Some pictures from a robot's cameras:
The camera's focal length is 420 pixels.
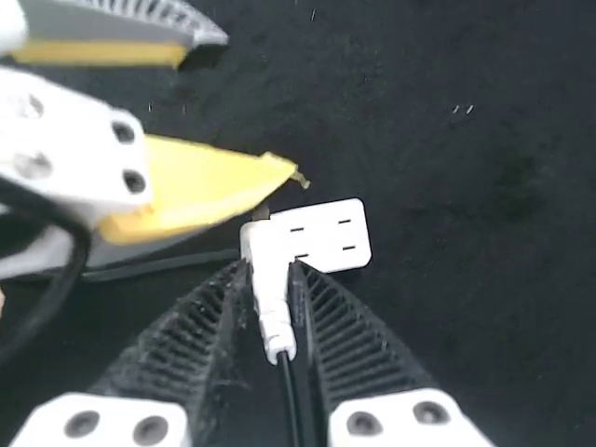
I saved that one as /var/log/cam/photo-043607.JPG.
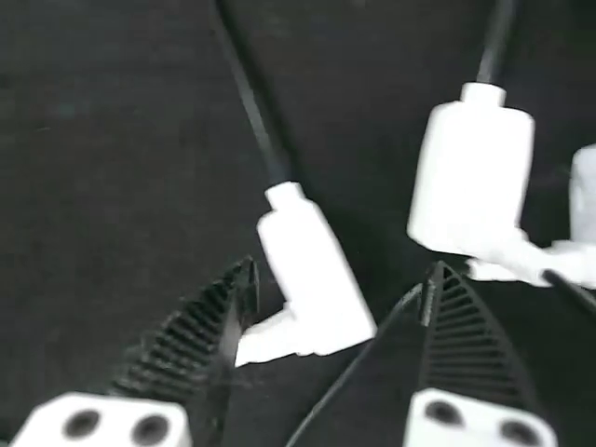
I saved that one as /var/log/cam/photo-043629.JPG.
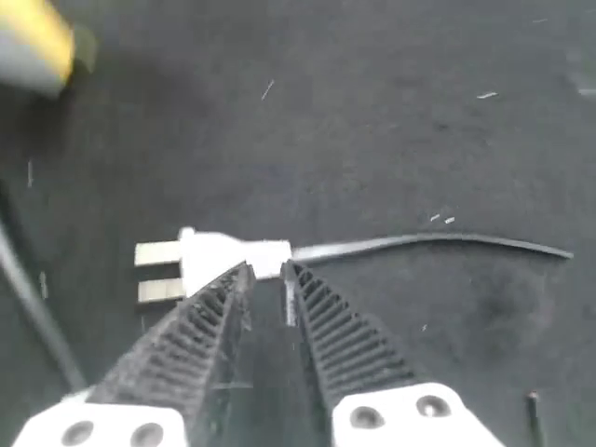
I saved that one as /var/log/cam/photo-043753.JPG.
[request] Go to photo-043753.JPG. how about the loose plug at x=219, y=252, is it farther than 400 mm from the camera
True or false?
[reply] False
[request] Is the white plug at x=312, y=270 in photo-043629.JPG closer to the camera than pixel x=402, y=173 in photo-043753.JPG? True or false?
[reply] True
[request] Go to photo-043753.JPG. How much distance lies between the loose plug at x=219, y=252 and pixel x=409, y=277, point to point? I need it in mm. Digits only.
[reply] 76
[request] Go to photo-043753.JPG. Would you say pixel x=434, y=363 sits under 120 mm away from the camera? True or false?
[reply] False
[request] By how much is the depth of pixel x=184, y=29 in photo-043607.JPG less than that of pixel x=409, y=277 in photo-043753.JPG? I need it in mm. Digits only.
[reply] 46
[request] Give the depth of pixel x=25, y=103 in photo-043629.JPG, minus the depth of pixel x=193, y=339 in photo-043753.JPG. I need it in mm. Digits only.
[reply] 50
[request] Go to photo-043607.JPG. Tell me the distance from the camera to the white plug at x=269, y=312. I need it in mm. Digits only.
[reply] 121
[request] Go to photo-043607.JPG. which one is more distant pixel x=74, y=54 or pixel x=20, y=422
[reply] pixel x=20, y=422
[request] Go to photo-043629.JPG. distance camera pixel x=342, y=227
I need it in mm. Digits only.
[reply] 158
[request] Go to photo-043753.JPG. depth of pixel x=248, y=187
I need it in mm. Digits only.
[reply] 159
